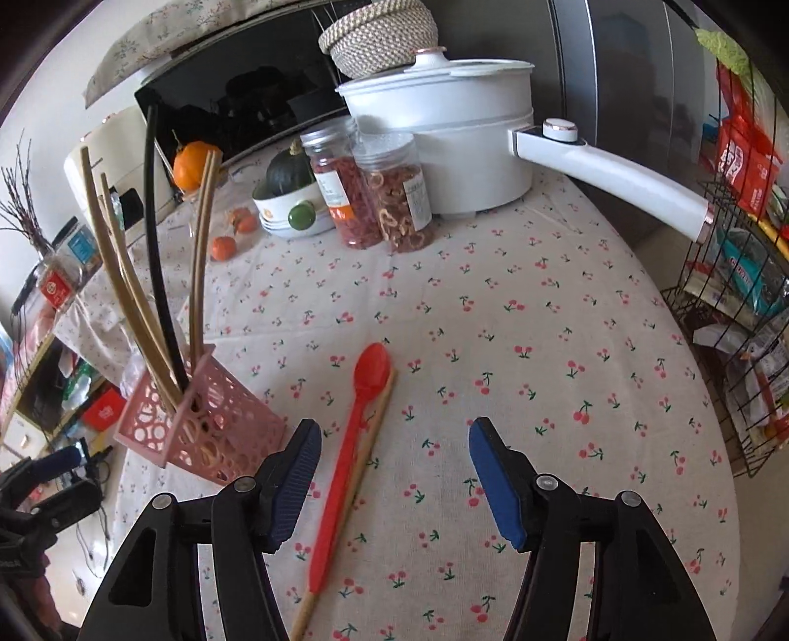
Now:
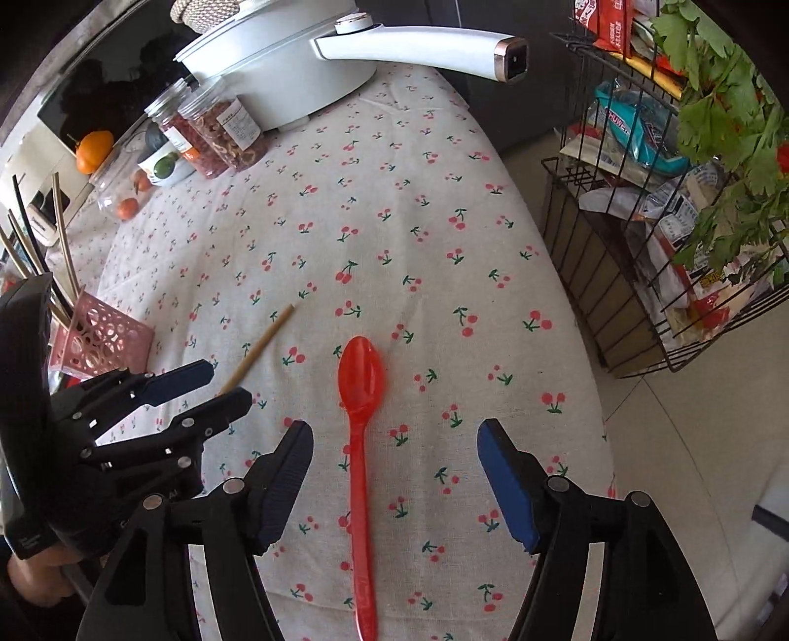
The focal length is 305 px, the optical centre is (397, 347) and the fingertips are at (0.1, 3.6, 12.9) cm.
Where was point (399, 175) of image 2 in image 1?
[604, 312]
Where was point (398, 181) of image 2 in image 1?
[605, 318]
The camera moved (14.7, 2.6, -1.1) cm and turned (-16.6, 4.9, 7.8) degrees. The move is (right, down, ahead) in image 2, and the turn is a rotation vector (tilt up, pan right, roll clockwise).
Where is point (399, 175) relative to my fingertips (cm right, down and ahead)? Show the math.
In image 1: (604, 312)
Lens distortion: too large to triangulate
Depth by eye ≈ 21.9 cm
Right of the camera ≈ 0.2 cm
Down from the camera ≈ -14.0 cm
Offset = (right, down, depth) - fingertips = (0.2, -14.0, 21.9) - (0.1, 3.6, 12.9) = (0.1, -17.6, 9.0) cm
If I closed now, would that point be between the fingertips? no
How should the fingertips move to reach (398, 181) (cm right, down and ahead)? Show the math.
In image 1: (605, 318)
Lens distortion: too large to triangulate
Depth by eye ≈ 21.7 cm
Right of the camera ≈ 0.1 cm
Down from the camera ≈ -13.3 cm
Offset = (right, down, depth) - fingertips = (0.1, -13.3, 21.7) - (0.1, 3.6, 12.9) = (0.0, -16.9, 8.8) cm
If I closed now, would that point be between the fingertips? no
